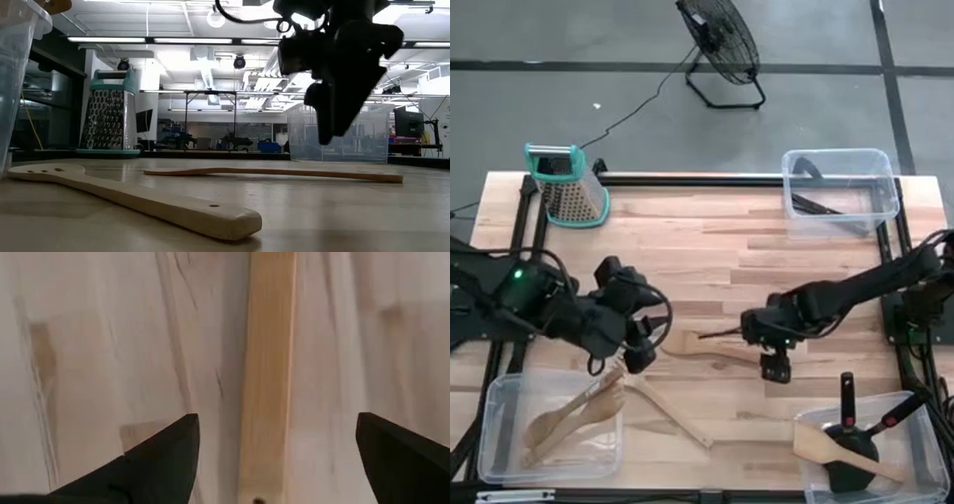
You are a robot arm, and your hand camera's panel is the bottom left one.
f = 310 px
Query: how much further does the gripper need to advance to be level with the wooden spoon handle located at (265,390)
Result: 5.0cm
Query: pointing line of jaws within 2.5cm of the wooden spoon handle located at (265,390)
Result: yes
